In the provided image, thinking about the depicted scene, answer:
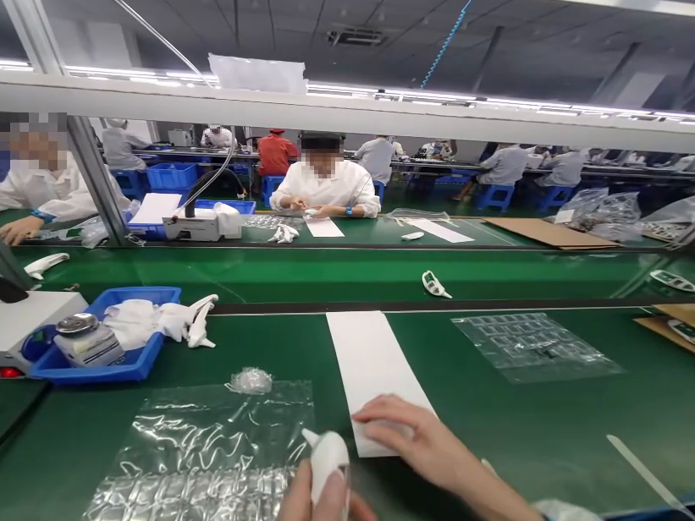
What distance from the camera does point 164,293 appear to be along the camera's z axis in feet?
1.592

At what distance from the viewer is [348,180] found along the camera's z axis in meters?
1.136

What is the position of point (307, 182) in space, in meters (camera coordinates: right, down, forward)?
(-0.189, -0.485, 1.173)

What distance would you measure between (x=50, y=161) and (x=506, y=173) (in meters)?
4.889

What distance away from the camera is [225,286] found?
96.5 centimetres

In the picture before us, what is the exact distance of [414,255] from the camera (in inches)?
44.92

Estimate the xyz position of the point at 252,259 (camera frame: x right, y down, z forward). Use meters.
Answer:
(-0.350, -0.004, 0.936)

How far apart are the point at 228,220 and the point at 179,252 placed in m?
0.233

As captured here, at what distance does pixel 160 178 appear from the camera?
2.669 metres

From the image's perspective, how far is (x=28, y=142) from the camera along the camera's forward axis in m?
0.744

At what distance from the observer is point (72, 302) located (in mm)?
379

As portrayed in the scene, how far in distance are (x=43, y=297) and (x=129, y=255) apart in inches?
17.41

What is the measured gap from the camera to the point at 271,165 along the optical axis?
3.017m

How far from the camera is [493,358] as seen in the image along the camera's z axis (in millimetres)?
544

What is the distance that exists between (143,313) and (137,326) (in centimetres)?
3.9

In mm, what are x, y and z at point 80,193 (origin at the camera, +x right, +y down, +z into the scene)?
(-992, -327, 823)

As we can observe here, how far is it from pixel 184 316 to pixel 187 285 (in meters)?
0.566
